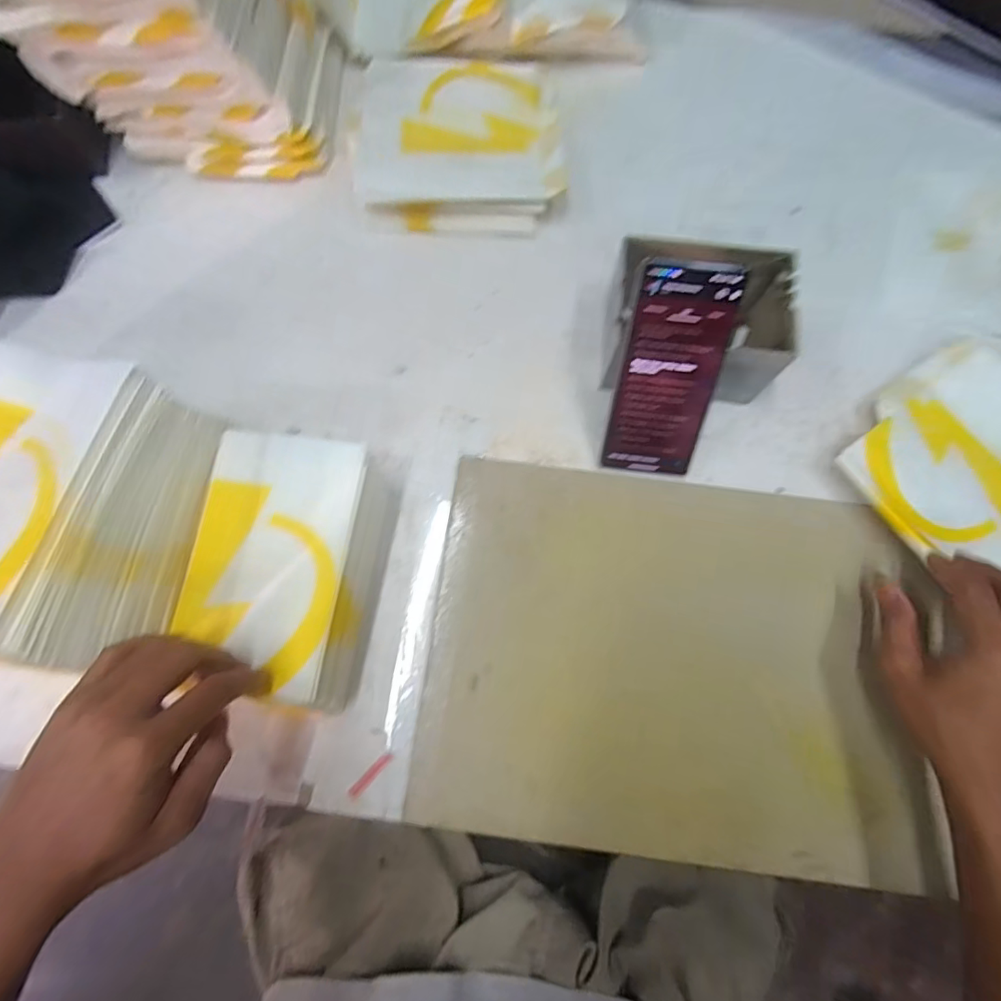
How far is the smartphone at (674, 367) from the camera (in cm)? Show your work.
Edges: (698, 263), (644, 472)
Real size across the line of sight ≈ 16.6 cm
Size in the image = sqrt((698 - 644)^2 + (472 - 263)^2) = 216 px
Focal length ≈ 510 px
Depth = focal length * real size / size in the image = 510 * 16.6 / 216 = 39.2 cm
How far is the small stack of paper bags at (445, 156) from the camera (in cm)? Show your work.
Edges: (350, 148), (563, 150)
Real size across the line of sight ≈ 21.4 cm
Size in the image = sqrt((563 - 350)^2 + (150 - 148)^2) = 213 px
Depth = focal length * real size / size in the image = 510 * 21.4 / 213 = 51.2 cm
